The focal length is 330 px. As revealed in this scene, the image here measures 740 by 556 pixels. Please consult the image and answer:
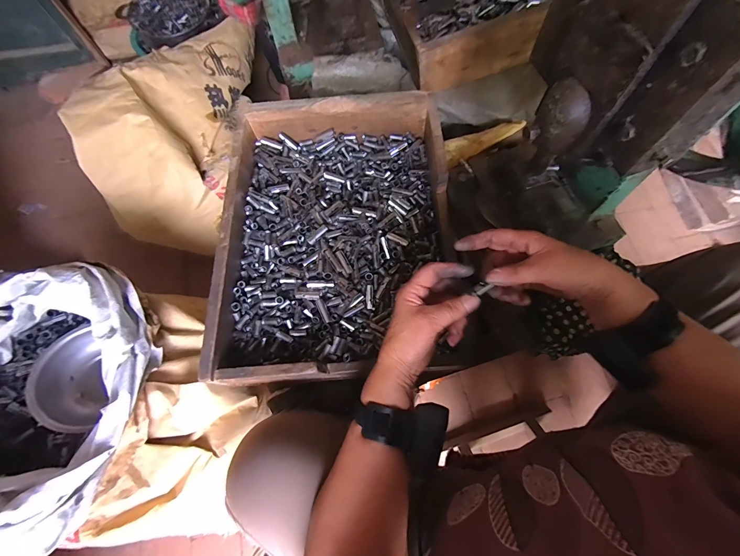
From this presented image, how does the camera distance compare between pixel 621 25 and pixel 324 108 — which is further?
pixel 324 108

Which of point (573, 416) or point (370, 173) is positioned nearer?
point (370, 173)

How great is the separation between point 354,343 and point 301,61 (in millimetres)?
580

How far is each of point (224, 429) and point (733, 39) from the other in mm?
666

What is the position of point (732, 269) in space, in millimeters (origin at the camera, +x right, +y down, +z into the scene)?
(509, -12, 461)

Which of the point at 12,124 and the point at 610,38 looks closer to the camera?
the point at 610,38

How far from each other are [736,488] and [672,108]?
289 millimetres

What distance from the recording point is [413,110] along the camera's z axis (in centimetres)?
55.1

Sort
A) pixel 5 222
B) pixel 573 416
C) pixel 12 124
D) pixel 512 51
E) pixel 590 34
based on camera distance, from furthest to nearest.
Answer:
1. pixel 12 124
2. pixel 5 222
3. pixel 573 416
4. pixel 512 51
5. pixel 590 34

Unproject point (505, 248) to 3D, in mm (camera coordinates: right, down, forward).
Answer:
(160, -34, 386)

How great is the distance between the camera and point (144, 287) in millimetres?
960

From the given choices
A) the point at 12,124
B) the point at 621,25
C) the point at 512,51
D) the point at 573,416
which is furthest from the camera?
the point at 12,124

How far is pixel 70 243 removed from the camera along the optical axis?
0.991 meters

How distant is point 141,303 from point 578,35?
2.077 ft

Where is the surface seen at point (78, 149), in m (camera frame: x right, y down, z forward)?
(-0.558, -0.246, 0.629)

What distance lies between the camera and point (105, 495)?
421mm

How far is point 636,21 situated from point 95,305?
68.1 centimetres

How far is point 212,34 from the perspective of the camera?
81.5 centimetres

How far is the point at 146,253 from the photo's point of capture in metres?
0.996

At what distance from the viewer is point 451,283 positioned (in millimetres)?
394

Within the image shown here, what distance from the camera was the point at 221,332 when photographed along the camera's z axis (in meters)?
0.468

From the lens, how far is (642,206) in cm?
103.3

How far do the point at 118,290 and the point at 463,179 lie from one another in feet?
1.866
